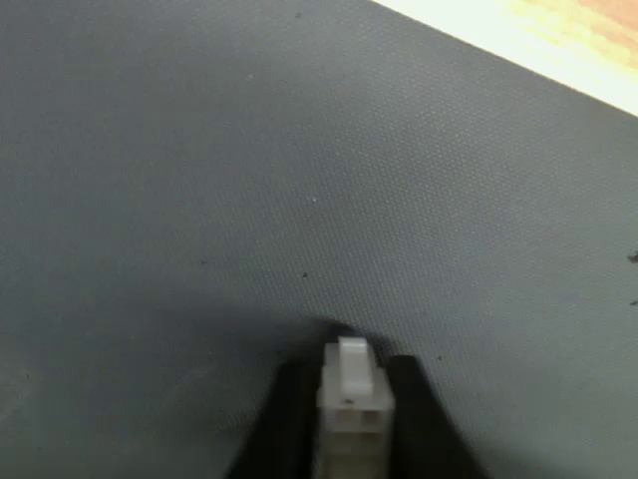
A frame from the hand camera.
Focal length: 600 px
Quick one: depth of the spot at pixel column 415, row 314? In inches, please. 5.1
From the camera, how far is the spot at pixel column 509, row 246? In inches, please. 5.0
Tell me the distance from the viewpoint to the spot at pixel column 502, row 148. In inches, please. 4.8
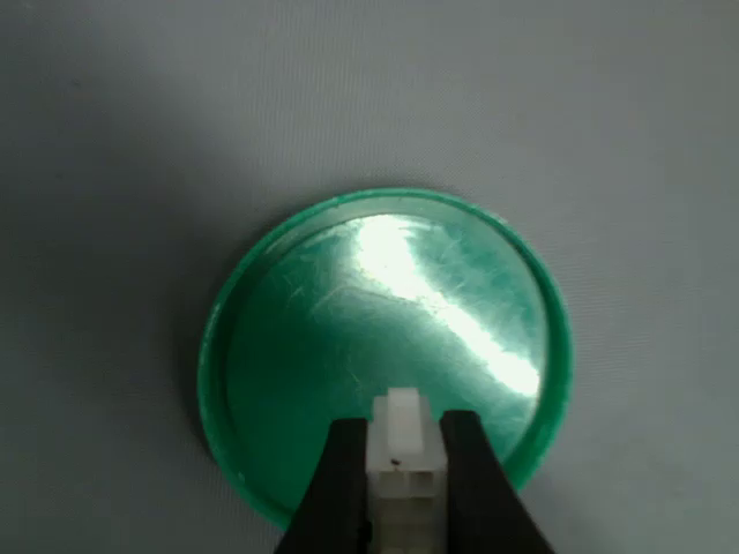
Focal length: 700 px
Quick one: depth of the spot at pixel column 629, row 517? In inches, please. 7.3
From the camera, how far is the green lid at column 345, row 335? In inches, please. 6.3
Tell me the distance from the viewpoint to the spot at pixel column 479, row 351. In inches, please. 6.5
